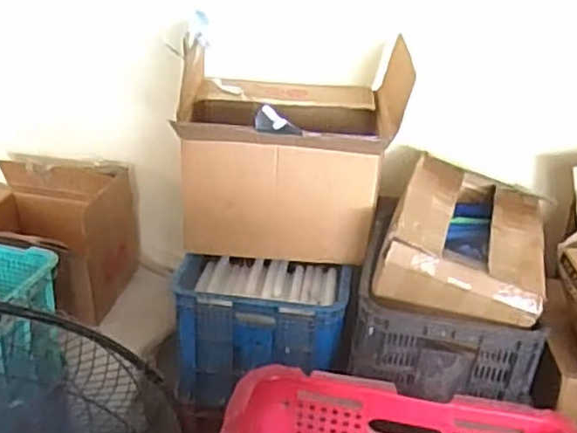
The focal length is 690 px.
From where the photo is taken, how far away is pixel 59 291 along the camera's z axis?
1.788 m

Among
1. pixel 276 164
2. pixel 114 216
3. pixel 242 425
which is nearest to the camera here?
pixel 242 425

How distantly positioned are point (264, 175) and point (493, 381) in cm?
63.7

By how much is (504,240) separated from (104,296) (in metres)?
1.104

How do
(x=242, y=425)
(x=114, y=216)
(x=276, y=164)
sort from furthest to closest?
(x=114, y=216) → (x=276, y=164) → (x=242, y=425)

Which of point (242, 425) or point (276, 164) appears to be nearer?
point (242, 425)

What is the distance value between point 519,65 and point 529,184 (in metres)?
0.317

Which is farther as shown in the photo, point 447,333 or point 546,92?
point 546,92

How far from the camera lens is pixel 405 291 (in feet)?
4.482

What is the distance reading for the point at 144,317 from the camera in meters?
2.049

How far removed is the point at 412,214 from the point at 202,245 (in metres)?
0.500

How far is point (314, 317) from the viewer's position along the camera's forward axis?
144.7cm

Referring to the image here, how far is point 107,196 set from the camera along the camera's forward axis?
6.185 feet

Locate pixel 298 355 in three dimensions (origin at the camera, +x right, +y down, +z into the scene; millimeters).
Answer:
(20, 293, 1457)

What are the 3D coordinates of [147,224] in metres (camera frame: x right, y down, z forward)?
(-0.442, 0.026, 2.176)

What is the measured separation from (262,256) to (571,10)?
97.3cm

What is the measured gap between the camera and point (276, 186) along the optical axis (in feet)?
5.022

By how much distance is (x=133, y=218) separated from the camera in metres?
2.114

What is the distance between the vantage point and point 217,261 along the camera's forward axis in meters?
1.672

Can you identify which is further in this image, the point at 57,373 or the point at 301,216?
the point at 301,216

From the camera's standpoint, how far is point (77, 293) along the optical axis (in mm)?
1823

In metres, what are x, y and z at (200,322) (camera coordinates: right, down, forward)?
(-0.189, 0.227, 1.484)

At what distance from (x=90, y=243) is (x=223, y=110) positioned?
1.658ft
